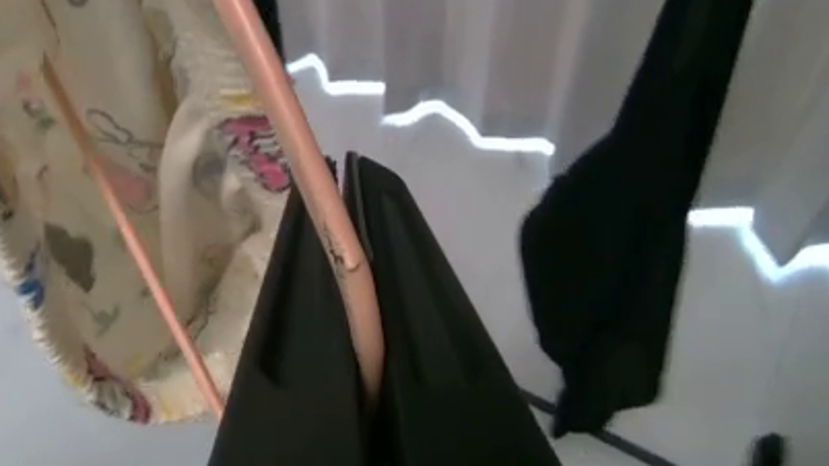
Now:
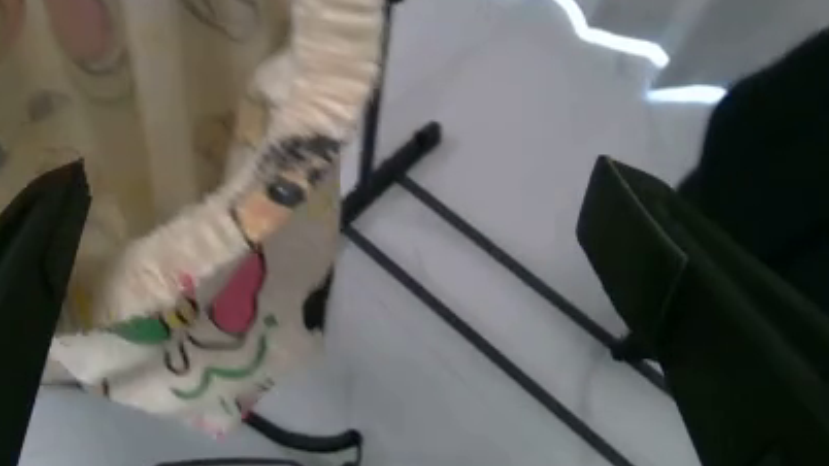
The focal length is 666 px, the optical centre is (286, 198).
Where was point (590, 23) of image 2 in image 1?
[482, 133]
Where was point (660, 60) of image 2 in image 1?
[549, 150]
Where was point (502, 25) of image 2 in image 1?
[408, 151]
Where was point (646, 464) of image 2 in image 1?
out of view
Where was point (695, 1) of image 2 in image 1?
[559, 99]
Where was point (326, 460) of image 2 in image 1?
out of view
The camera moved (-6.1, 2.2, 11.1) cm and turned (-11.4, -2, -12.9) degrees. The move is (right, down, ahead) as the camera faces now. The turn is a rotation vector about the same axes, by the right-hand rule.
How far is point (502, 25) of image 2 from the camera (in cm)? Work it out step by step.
Same point in image 1: (408, 151)
Lens distortion: small
Without the rotation = (408, 151) rotated by (11.4, 2, 12.9) degrees = (459, 47)
Shift in x = 459 - 502 = -43 px
Pixels from centre = 459 - 286 = 173 px
Depth = (focal length * move right - pixels from centre * move ahead) / shift = (666 * (-6.1) - 173 * 11.1) / (-43) = (-4062.6 - 1920.3) / (-43) = -5982.9 / (-43) = 139.1 cm
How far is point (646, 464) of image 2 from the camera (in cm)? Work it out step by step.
Same point in image 1: out of view, so can't triangulate
Depth ≈ 95.7 cm
